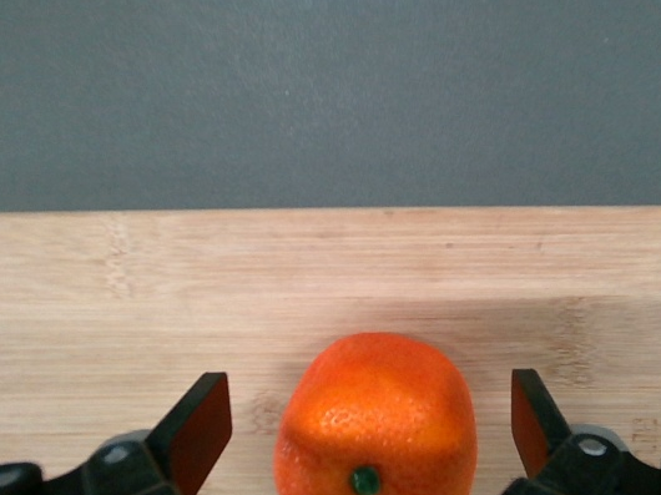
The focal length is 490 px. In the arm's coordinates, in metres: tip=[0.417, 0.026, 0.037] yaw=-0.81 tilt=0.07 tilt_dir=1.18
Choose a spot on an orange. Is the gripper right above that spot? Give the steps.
Orange: at (378, 432)
Going straight down, the gripper lands at: (372, 402)
Error right in the picture ≈ 0.003 m
Error up in the picture ≈ 0.002 m
Picture right, in the arm's axes = (cos(yaw), sin(yaw)) = (cos(-0.81), sin(-0.81)) = (0.689, -0.724)
Picture up, in the arm's axes = (-sin(yaw), cos(yaw)) = (0.724, 0.689)
Move = error right × picture right + error up × picture up = 0.003 × (0.689, -0.724) + 0.002 × (0.724, 0.689) = (0.004, -0.001) m
Goal = tip + move = (0.417, 0.026) + (0.004, -0.001) = (0.421, 0.025) m
Distance to move = √(0.004² + (-0.001)²) = 0.004 m
Lined up (within 0.02 m)? 0.004 < 0.02, so yes
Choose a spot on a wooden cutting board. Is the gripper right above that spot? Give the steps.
Wooden cutting board: at (122, 304)
Going straight down, the gripper lands at: (372, 402)
Error right in the picture ≈ -0.105 m
Error up in the picture ≈ 0.029 m
Picture right, in the arm's axes = (cos(yaw), sin(yaw)) = (cos(-0.81), sin(-0.81)) = (0.689, -0.724)
Picture up, in the arm's axes = (-sin(yaw), cos(yaw)) = (0.724, 0.689)
Move = error right × picture right + error up × picture up = -0.105 × (0.689, -0.724) + 0.029 × (0.724, 0.689) = (-0.051, 0.096) m
Goal = tip + move = (0.417, 0.026) + (-0.051, 0.096) = (0.366, 0.122) m
Distance to move = √((-0.051)² + 0.096²) = 0.109 m
Lined up (within 0.02 m)? 0.109 ≥ 0.02, so no
